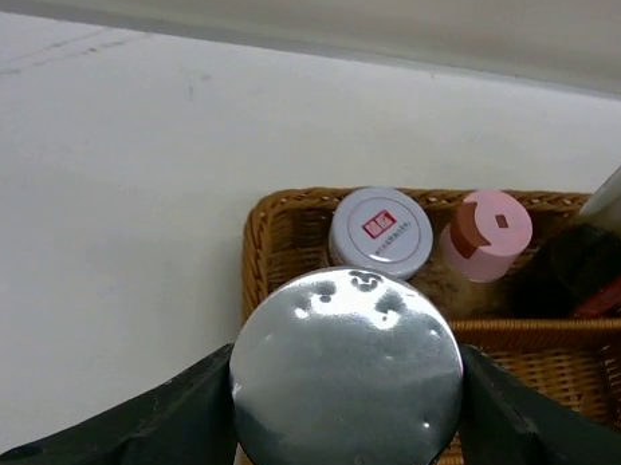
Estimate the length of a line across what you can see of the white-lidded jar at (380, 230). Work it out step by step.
True size ≈ 6.0 cm
Endpoints: (333, 220), (431, 241)
Size in pixels = √((431 - 333)² + (241 - 220)²) = 100 px
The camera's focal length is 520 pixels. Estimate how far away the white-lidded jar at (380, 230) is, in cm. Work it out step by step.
Depth = focal length × true size / size in pixels = 520 × 6.0 / 100 = 31.2 cm
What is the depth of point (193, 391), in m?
0.107
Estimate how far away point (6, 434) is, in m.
0.328
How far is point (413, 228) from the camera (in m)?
0.316
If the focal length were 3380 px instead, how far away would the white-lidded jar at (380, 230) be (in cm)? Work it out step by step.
Depth = focal length × true size / size in pixels = 3380 × 6.0 / 100 = 202.8 cm
